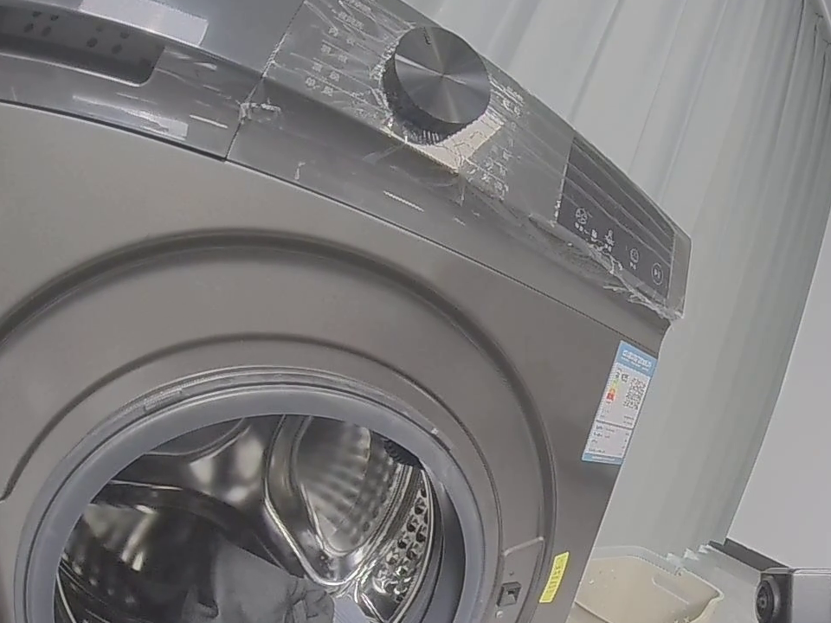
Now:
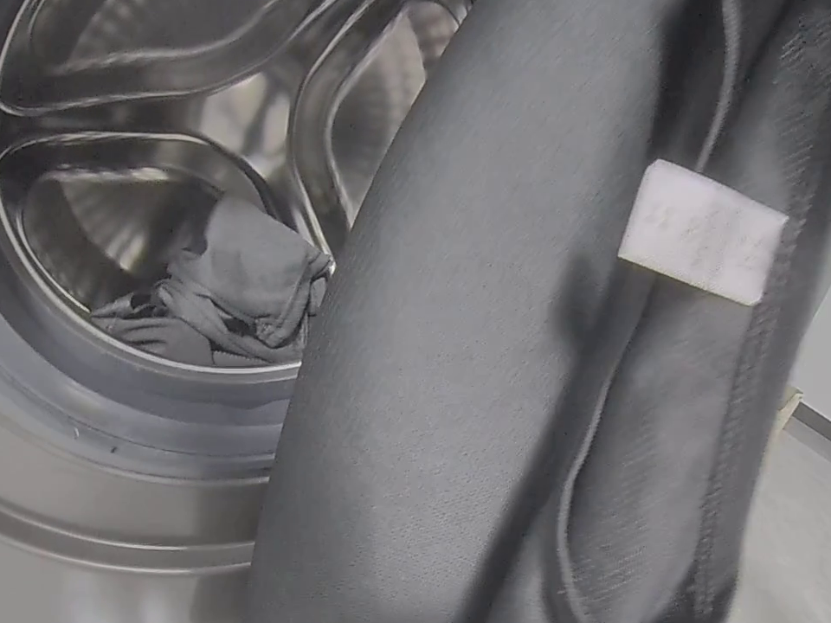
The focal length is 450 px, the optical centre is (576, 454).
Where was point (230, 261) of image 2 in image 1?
[235, 615]
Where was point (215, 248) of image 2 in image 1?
[224, 609]
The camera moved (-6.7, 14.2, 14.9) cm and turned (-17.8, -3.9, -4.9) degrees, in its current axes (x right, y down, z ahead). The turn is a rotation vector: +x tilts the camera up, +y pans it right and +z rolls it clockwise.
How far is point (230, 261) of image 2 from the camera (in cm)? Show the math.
In image 1: (235, 615)
Lens distortion: too large to triangulate
Depth ≈ 25.0 cm
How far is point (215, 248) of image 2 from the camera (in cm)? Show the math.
In image 1: (224, 609)
Lens distortion: too large to triangulate
Depth ≈ 24.1 cm
